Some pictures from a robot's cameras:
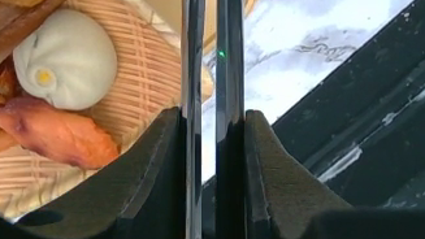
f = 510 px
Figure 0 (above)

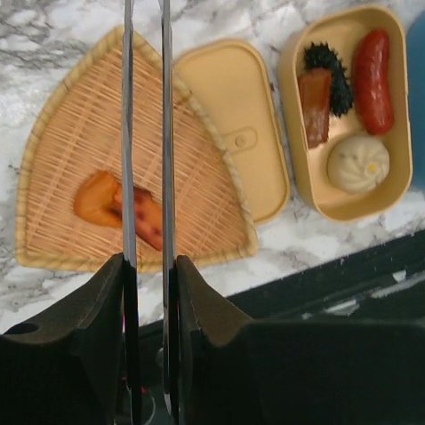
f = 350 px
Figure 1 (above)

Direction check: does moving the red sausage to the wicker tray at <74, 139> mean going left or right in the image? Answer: left
